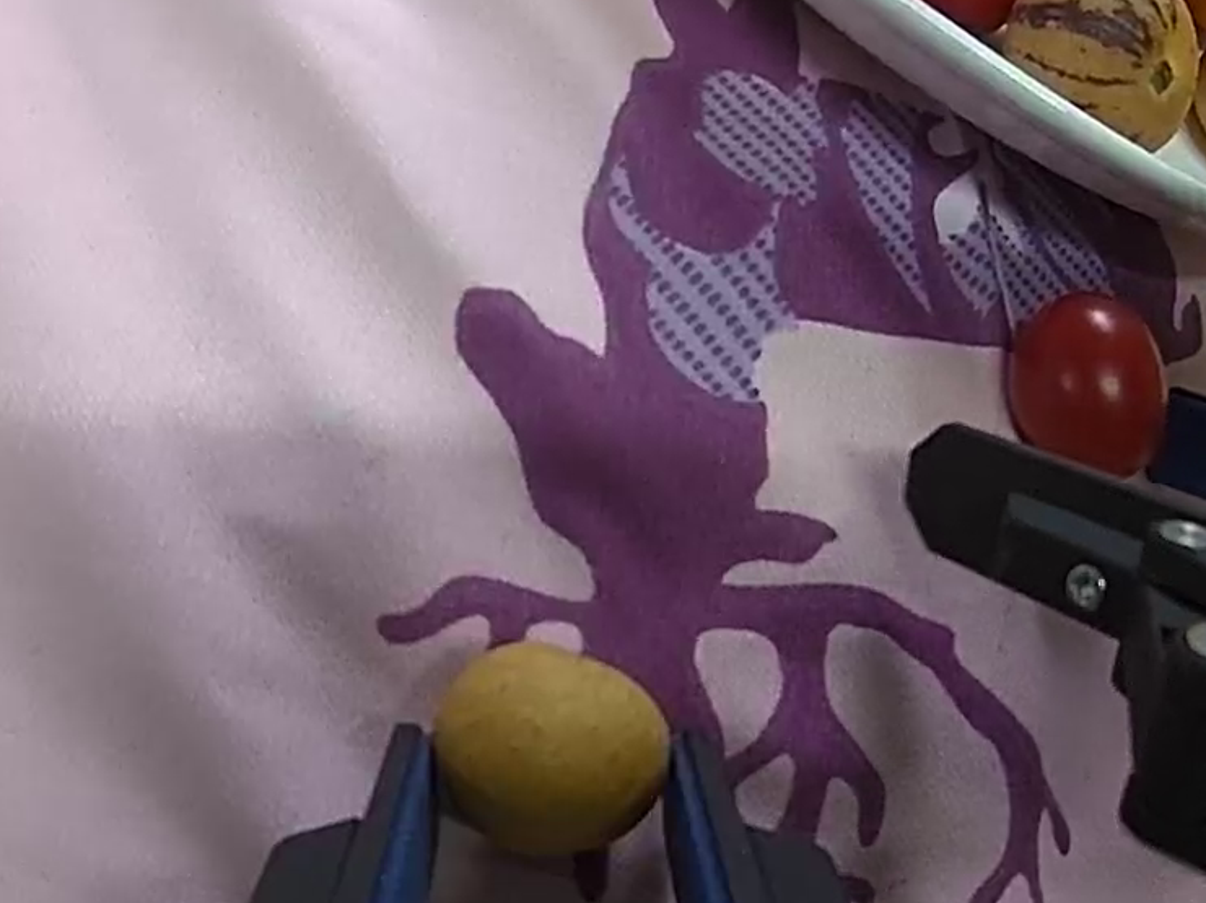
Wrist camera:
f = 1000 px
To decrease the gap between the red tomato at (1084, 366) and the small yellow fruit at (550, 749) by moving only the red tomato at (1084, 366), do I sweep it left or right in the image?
Left
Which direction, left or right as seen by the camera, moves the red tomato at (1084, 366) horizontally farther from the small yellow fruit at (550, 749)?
Right
